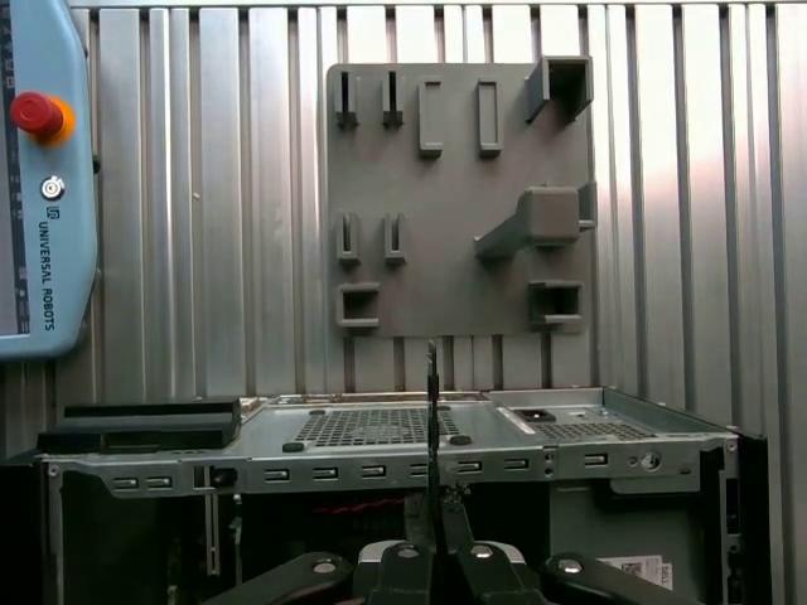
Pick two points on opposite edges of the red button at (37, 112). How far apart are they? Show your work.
Physical size ≈ 2.8 cm
Edges: (28, 132), (46, 96)
Apparent size = √((46 − 28)² + (132 − 96)²) = 40 px
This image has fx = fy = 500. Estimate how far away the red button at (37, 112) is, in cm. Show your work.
Distance from the camera = focal length × physical size ÷ apparent size = 500 × 2.8 ÷ 40 = 35.0 cm
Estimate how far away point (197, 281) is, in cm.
39.5
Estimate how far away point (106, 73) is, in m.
0.39
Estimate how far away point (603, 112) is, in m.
0.41
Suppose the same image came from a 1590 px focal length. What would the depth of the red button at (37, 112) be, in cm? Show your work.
Distance from the camera = focal length × physical size ÷ apparent size = 1590 × 2.8 ÷ 40 = 111.3 cm
